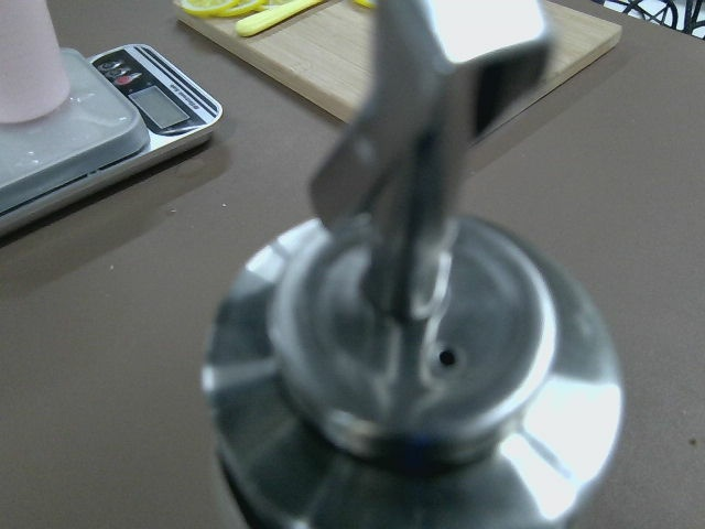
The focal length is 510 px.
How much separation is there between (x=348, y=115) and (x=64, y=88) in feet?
0.609

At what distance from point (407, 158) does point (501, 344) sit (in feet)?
0.174

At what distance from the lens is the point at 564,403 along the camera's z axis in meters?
0.113

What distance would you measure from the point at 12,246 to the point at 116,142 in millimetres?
87

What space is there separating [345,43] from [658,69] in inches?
9.89

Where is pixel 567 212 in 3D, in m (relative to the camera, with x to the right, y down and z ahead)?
(0.129, -0.031, 0.307)

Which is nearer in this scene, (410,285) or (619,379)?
(410,285)

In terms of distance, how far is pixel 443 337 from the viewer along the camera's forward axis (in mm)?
112

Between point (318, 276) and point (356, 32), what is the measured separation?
1.195 ft

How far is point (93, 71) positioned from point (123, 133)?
0.280 ft

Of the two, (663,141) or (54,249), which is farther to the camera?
(663,141)

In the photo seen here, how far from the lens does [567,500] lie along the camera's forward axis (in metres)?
0.102

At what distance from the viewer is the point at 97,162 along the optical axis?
1.012ft

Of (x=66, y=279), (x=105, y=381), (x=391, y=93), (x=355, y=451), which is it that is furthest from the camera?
(x=66, y=279)

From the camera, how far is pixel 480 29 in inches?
2.58

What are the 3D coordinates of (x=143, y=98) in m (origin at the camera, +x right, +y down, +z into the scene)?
(-0.150, -0.117, 0.363)

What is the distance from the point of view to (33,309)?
0.272m

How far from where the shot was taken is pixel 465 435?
0.101 m

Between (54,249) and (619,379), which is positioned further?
(54,249)

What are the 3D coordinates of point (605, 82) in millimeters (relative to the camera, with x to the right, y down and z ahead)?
(196, -141, 397)

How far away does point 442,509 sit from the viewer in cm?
10.0

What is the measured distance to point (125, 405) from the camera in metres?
0.235

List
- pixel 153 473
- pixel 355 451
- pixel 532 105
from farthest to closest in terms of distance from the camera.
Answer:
1. pixel 532 105
2. pixel 153 473
3. pixel 355 451
